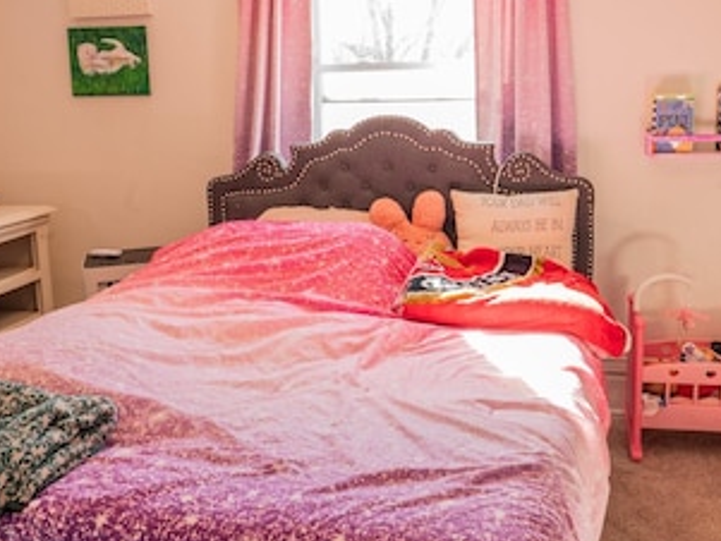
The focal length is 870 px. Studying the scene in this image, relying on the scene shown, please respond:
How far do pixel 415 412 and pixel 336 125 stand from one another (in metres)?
2.07

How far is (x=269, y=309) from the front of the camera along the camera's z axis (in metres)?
2.81

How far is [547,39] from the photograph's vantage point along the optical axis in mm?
3324

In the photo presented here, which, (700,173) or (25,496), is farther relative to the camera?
(700,173)

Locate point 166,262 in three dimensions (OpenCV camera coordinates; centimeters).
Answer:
(-72, -3, 327)

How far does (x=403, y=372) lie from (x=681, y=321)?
1.67m

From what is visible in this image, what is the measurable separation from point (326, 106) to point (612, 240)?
1.35 m

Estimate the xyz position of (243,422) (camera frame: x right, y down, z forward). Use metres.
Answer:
(-0.27, 0.34, 2.01)

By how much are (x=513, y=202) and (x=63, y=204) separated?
214 cm

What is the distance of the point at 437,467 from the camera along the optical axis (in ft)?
5.67

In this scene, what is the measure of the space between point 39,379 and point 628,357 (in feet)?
7.10

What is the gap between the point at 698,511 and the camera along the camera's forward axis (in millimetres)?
2827

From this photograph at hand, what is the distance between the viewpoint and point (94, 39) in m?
3.90

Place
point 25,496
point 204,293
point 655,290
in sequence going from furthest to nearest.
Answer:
point 655,290 > point 204,293 > point 25,496

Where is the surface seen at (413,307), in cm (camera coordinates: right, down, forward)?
(17, 12, 278)

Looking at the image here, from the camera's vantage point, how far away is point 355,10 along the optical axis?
145 inches

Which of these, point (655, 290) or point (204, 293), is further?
point (655, 290)

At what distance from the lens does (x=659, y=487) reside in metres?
2.99

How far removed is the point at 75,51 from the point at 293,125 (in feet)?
3.57

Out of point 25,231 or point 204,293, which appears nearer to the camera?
point 204,293

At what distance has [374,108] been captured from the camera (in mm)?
3761

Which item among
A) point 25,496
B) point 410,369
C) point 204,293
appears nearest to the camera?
point 25,496

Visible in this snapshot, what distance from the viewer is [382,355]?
96.9 inches
